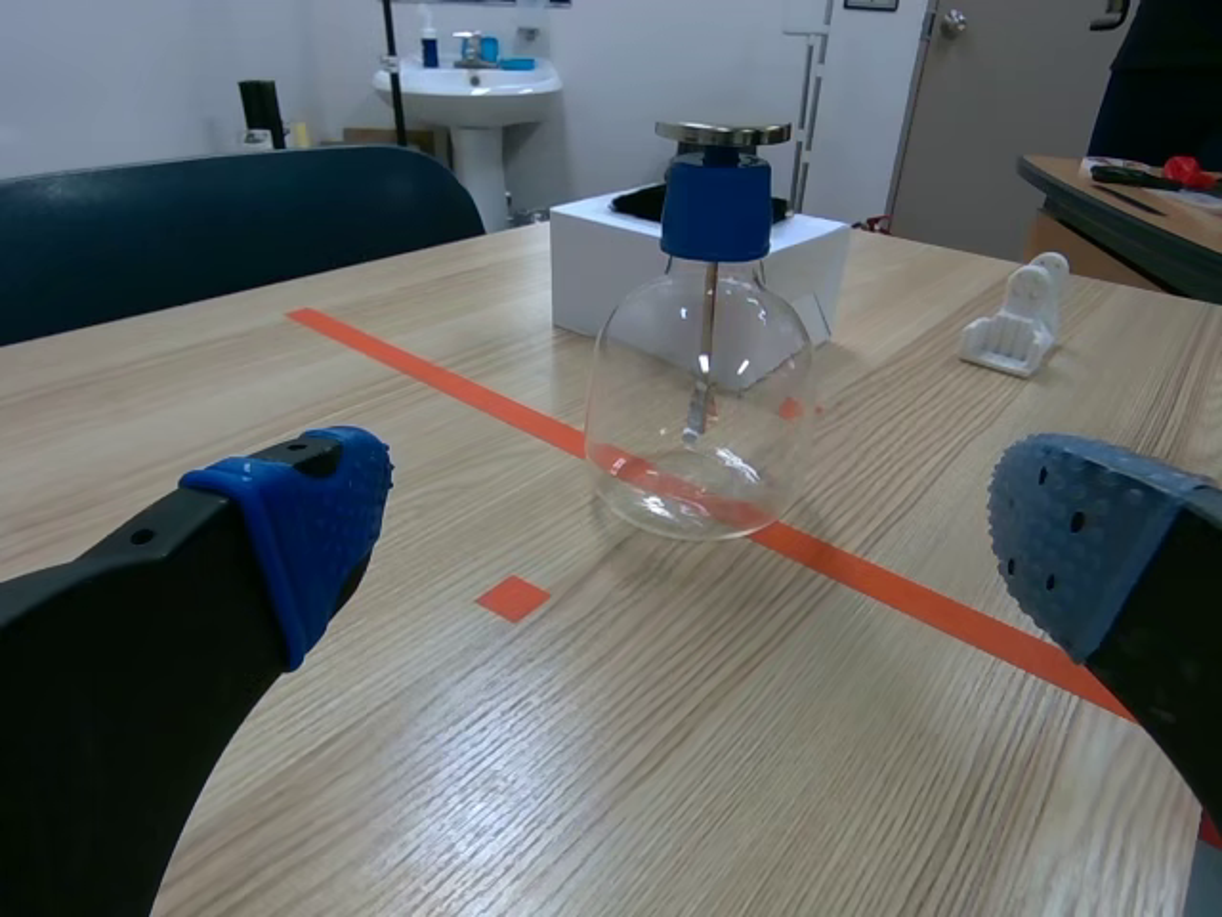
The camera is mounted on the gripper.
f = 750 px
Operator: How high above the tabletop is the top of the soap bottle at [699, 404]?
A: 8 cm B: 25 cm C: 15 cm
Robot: C
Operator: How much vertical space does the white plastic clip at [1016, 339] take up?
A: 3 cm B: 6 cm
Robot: B
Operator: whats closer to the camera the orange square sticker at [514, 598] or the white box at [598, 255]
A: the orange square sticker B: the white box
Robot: A
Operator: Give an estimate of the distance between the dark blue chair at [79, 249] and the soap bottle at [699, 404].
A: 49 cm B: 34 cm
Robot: A
